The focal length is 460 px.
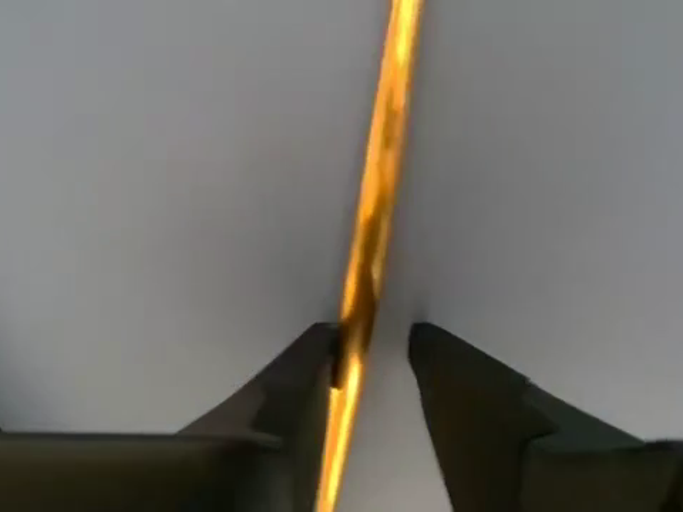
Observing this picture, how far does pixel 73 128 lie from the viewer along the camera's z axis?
0.094m

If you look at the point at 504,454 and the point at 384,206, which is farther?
the point at 384,206

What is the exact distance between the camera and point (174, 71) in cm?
8.9

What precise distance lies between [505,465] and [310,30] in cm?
8.0

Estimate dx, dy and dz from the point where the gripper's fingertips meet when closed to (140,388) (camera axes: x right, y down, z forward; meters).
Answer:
(-0.058, 0.013, 0.004)

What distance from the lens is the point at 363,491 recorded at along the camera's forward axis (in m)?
0.119

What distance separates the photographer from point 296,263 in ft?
0.330

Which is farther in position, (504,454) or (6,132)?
(6,132)

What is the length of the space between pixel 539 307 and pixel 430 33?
0.198ft

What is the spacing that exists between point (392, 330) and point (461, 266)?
0.021m

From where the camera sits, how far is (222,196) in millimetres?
97

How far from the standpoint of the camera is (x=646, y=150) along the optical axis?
89 mm

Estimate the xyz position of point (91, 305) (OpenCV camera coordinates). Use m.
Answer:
(-0.059, 0.012, 0.106)

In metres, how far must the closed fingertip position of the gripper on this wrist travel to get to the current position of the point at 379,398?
0.014

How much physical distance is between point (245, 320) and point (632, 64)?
3.63 inches

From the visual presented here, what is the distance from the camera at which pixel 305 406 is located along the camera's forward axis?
6.8cm

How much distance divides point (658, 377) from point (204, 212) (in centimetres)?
10.7

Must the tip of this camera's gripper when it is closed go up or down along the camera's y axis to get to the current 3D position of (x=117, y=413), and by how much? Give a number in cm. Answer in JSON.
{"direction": "down", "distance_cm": 2.0}

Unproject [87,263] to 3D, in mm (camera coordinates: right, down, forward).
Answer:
(-58, 2, 103)

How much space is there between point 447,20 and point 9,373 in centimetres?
13.0

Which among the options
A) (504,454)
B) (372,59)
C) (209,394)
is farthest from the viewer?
(209,394)

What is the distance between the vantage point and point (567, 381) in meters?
0.106

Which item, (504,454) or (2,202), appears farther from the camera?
(2,202)

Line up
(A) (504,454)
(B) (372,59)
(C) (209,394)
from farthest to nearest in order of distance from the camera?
(C) (209,394) → (B) (372,59) → (A) (504,454)

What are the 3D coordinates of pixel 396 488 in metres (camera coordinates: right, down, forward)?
(0.014, 0.060, 0.119)

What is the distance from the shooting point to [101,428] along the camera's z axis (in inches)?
4.64

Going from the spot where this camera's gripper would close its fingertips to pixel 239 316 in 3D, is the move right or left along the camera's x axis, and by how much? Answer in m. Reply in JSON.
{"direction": "left", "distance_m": 0.031}
